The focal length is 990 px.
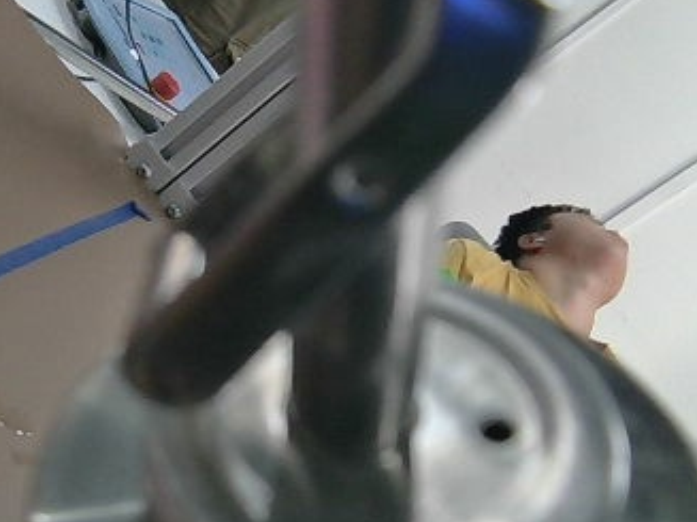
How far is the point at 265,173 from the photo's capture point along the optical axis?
116mm

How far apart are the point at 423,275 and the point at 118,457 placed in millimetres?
48

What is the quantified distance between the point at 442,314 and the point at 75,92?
1.843ft

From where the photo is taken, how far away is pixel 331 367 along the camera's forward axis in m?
0.116

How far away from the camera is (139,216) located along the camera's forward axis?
2.014 feet

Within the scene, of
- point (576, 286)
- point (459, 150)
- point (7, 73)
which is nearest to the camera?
point (459, 150)

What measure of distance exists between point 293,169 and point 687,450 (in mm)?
70

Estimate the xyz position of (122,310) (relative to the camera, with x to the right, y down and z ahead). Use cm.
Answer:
(-12.3, 2.7, 53.0)

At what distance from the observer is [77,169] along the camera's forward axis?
0.586 meters

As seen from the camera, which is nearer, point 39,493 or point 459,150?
point 459,150

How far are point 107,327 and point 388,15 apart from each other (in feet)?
1.430

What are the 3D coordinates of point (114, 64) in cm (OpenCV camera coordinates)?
(-23.8, -20.0, 99.6)

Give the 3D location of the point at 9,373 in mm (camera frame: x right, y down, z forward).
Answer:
(-147, 49, 413)

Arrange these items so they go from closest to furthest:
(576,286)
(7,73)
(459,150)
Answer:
(459,150) → (7,73) → (576,286)

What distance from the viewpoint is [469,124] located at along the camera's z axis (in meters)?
0.097

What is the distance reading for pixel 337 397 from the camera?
118 mm

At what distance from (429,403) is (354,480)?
0.015m

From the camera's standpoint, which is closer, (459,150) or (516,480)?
(459,150)

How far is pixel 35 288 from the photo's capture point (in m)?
0.471

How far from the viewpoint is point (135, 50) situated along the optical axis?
1032 mm

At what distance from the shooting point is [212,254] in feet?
0.365

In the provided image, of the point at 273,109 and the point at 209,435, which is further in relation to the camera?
the point at 273,109

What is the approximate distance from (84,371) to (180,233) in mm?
362
